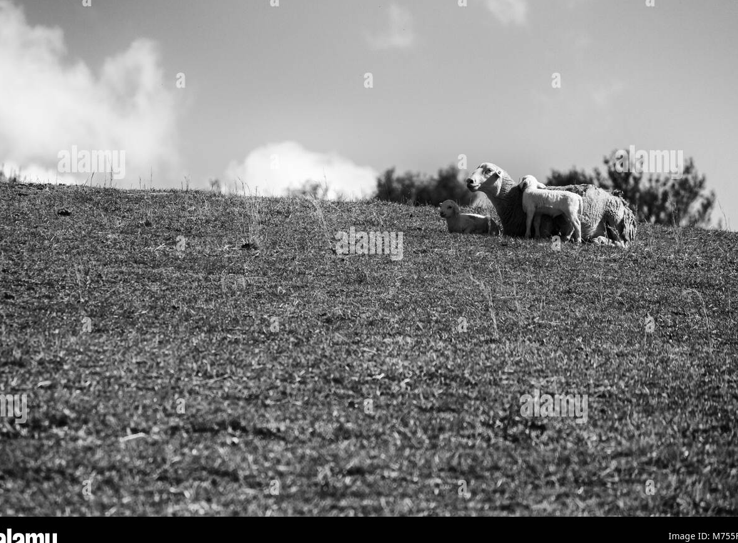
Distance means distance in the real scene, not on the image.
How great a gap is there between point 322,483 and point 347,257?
11398 millimetres

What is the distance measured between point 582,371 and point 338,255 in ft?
28.8

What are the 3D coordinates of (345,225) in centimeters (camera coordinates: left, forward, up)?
(68, 2302, 133)

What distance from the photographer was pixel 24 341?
1194 cm

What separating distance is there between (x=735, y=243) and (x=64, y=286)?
62.4 ft

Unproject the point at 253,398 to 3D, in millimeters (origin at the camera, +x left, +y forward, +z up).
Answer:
(1467, 10138, -1603)

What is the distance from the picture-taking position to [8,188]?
79.9 feet

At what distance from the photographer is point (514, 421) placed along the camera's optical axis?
381 inches

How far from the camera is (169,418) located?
9.38m

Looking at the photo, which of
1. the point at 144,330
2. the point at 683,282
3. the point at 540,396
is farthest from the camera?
the point at 683,282

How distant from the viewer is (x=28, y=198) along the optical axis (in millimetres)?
23274

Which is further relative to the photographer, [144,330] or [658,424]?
[144,330]

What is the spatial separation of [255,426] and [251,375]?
170 centimetres

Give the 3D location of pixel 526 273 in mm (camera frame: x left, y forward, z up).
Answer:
(-3566, 18155, -43)

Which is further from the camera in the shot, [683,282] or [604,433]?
[683,282]

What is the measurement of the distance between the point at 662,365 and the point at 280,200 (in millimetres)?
16222

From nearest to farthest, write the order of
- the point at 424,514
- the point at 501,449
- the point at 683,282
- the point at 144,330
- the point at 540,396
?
the point at 424,514
the point at 501,449
the point at 540,396
the point at 144,330
the point at 683,282

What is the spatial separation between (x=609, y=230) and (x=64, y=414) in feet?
57.0

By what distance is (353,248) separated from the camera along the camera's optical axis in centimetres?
2028

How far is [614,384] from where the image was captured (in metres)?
11.2

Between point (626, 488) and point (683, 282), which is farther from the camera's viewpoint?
point (683, 282)

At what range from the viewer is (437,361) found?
38.5ft

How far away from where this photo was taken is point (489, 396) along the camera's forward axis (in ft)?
34.3
